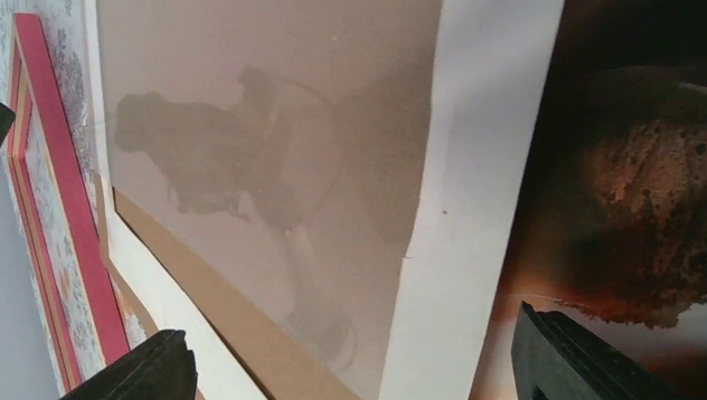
Who's closer to the camera, point (492, 175) or point (188, 133)? point (492, 175)
In this picture, how far from the camera is point (123, 303)? approximately 37.9 centimeters
Need to know how much deeper point (175, 40) is than point (442, 266). approximately 9.2 centimeters
At what distance from the camera does point (701, 216) appear? approximately 7.8 centimeters
